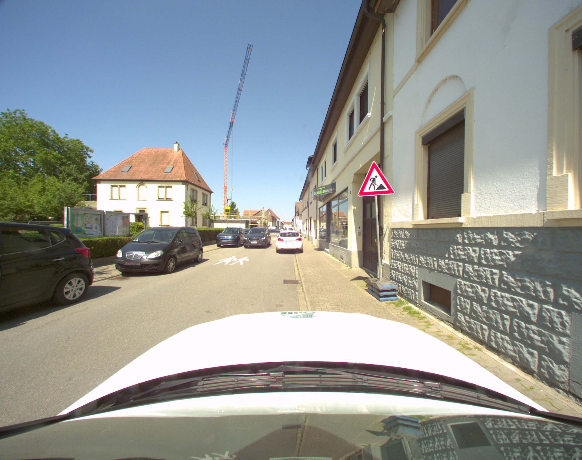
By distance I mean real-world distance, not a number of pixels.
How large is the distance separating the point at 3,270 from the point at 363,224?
28.5ft

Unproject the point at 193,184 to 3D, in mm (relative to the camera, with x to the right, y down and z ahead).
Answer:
(-14951, -6369, 32093)

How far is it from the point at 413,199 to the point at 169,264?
7570 mm

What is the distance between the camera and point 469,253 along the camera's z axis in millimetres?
2883

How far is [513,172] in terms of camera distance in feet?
7.83

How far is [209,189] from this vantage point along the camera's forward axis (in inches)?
1545

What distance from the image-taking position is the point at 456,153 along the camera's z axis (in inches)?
130

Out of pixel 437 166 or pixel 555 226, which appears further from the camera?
pixel 437 166

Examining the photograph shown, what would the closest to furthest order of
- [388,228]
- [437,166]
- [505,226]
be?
1. [505,226]
2. [437,166]
3. [388,228]

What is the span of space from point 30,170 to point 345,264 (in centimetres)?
5351

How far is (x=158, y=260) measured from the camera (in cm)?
699

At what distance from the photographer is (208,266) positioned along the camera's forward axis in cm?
892

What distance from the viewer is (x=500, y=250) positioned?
2461 millimetres

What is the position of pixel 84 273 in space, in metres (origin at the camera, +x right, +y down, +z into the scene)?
(-4.42, 0.93, 4.57)

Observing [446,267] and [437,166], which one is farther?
[437,166]

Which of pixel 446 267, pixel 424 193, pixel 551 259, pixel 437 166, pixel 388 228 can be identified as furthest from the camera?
pixel 388 228

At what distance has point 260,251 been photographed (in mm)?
15180

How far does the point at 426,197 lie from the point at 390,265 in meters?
1.80

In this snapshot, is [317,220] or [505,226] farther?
[317,220]

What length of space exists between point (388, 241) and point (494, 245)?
9.14 ft

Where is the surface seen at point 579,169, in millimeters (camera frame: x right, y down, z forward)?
(2520, -515, 1932)

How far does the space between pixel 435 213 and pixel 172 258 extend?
7893 millimetres

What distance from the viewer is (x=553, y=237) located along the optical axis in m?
1.98
